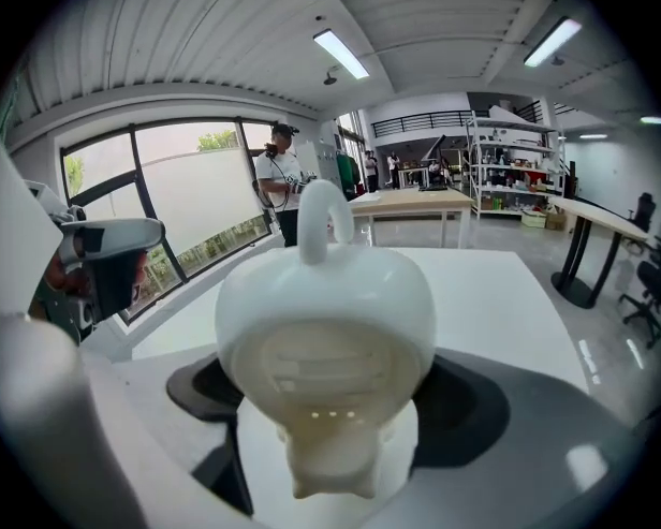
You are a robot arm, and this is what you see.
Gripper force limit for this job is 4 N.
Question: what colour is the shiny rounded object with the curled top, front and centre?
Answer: It's white.

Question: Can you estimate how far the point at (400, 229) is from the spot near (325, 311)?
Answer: Approximately 115.9in

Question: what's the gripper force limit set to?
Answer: 4 N

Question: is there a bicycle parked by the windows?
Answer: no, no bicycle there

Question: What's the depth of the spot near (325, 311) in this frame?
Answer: Approximately 3.2in

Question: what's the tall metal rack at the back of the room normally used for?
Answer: storing things on shelves

